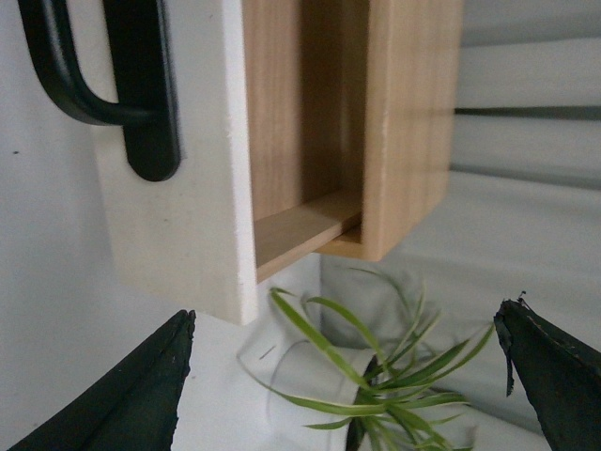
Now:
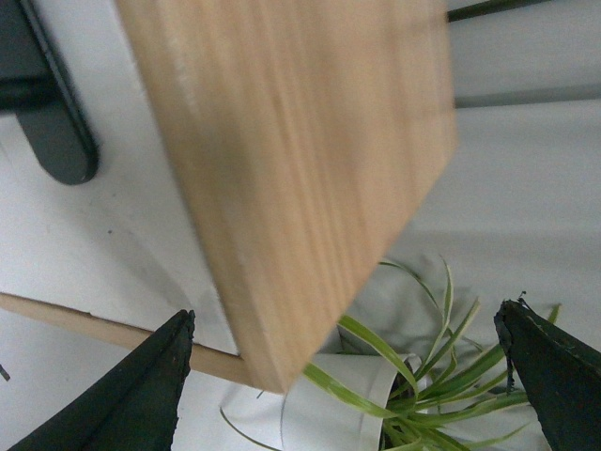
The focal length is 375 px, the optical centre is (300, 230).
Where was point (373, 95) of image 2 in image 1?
[421, 146]
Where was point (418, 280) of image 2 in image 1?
[397, 291]
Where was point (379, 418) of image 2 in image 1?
[356, 384]
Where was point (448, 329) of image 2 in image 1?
[413, 334]
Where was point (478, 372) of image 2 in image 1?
[430, 372]
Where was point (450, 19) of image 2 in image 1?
[457, 112]
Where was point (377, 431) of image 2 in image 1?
[353, 395]
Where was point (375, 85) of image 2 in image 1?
[422, 141]
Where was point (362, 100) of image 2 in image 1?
[417, 146]
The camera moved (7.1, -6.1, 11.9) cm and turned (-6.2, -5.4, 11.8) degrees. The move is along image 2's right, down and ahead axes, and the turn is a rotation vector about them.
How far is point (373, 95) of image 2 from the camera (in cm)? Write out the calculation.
Match in image 1: (421, 146)
Lens distortion: small
With the camera's turn undone = (421, 146) rotated by (6.2, 5.4, -11.8) degrees = (440, 70)
Disparity in x = 440 − 373 = 67 px
Pixels from centre = 440 − 300 = 140 px
Depth = (focal length × move right − pixels from centre × move ahead) / disparity = (375 × 7.1 − 140 × 11.9) / 67 = (2662.5 − 1666) / 67 = 996.5 / 67 = 14.9 cm
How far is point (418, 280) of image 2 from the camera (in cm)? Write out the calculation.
Match in image 1: (397, 291)
Lens distortion: small
With the camera's turn undone = (397, 291) rotated by (6.2, 5.4, -11.8) degrees = (441, 226)
Disparity in y = 226 − 280 = -54 px
Pixels from centre = 226 − 230 = -4 px
Depth = (focal length × move down − pixels from centre × move ahead) / disparity = (375 × (-6.1) − (-4) × 11.9) / (-54) = (-2287.5 − (-47.6)) / (-54) = -2239.9 / (-54) = 41.5 cm
